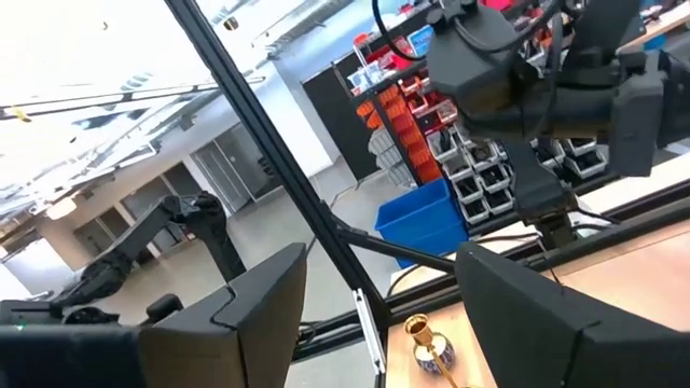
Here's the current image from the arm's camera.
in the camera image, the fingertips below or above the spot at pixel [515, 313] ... above
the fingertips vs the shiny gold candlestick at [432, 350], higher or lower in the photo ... higher
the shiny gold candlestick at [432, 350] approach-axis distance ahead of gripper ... 25 centimetres
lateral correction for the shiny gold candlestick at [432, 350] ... right
